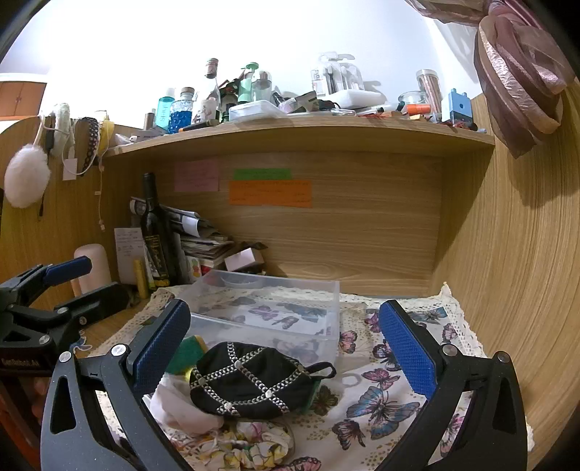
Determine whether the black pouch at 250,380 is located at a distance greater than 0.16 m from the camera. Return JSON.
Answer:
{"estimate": true}
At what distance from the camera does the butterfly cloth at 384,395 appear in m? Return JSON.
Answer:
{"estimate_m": 0.215}
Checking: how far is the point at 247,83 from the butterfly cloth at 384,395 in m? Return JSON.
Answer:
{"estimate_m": 0.604}
